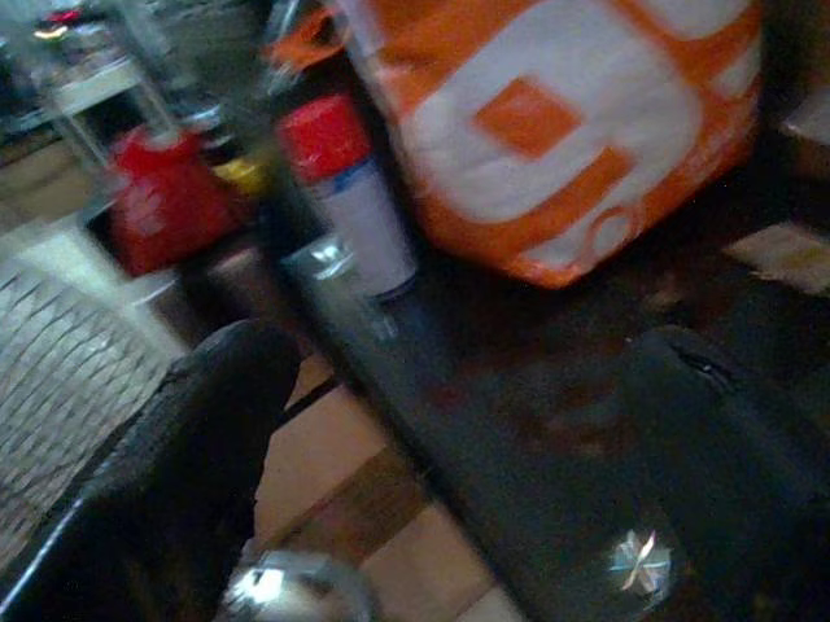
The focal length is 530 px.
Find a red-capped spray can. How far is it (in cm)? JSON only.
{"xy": [324, 136], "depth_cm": 40.0}
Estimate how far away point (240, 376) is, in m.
0.08
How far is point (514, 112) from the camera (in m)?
0.33
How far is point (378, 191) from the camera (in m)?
0.45
